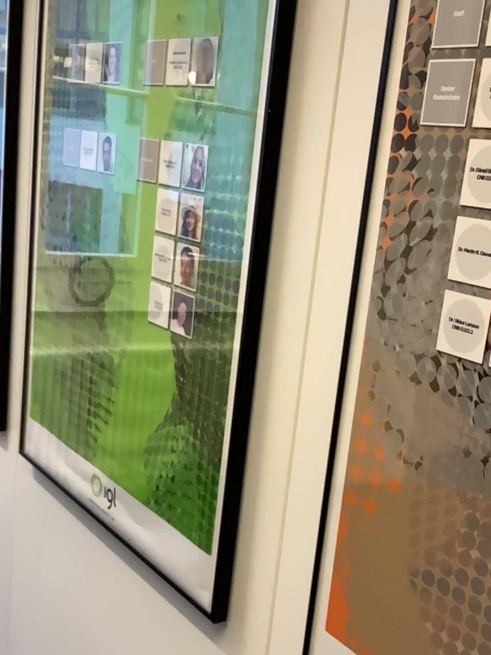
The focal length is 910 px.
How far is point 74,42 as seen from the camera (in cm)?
195

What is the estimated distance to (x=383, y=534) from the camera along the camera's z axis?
119 centimetres

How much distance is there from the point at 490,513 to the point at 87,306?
3.67ft

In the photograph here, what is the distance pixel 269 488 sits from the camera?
4.72ft

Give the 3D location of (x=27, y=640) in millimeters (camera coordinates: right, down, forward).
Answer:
(-572, 824, 2371)

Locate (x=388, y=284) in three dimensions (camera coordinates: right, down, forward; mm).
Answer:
(188, -56, 1185)

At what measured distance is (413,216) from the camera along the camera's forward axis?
114 centimetres

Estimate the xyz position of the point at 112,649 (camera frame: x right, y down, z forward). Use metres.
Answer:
(-0.29, 0.69, 1.93)

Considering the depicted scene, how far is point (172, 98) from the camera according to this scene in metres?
1.63

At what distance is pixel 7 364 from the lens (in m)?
2.31

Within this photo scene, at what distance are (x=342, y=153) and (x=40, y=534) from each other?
4.56 feet

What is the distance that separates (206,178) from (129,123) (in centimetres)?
30

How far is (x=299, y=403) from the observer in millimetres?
1368

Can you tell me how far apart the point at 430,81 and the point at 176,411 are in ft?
2.55

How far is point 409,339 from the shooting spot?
115cm

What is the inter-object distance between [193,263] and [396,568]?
66cm

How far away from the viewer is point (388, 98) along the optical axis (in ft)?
3.84
